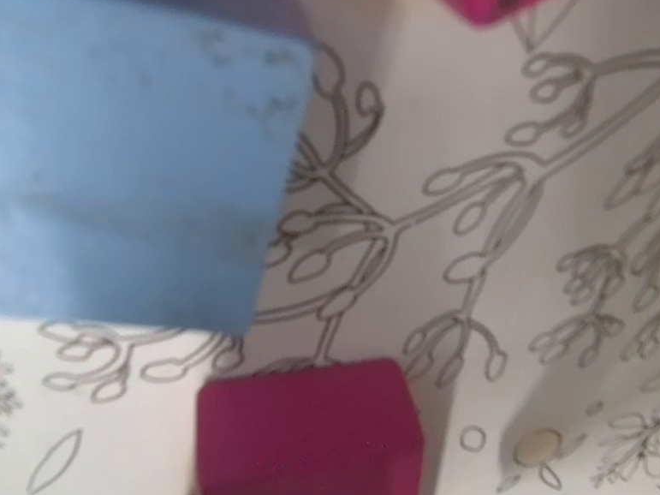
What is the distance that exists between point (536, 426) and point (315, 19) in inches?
2.96

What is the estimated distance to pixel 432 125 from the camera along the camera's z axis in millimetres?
65

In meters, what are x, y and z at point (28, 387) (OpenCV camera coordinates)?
(-0.038, 0.016, 0.075)

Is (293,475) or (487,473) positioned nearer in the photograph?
(293,475)

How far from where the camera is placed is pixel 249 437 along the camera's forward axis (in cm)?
7.4

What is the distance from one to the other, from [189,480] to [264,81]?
0.067m

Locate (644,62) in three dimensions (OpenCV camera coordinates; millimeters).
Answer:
(36, -20, 65)

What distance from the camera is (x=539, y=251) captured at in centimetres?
7.8

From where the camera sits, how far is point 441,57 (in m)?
0.060

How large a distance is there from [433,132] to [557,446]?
0.066 meters

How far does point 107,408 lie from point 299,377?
26 mm

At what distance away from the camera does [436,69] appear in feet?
0.200

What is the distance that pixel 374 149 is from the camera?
65 mm

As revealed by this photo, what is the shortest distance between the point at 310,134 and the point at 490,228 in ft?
0.090

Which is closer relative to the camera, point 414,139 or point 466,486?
point 414,139

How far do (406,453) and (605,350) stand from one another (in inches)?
1.58

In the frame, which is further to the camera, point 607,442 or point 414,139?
point 607,442

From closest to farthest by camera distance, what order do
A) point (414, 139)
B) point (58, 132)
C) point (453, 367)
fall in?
1. point (58, 132)
2. point (414, 139)
3. point (453, 367)

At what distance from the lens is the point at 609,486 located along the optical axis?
114 millimetres

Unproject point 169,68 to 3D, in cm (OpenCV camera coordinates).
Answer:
(-1.2, -1.3, 4.3)

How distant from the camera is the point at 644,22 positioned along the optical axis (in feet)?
0.204

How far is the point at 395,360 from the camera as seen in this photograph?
84 millimetres

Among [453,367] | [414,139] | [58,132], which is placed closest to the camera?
[58,132]
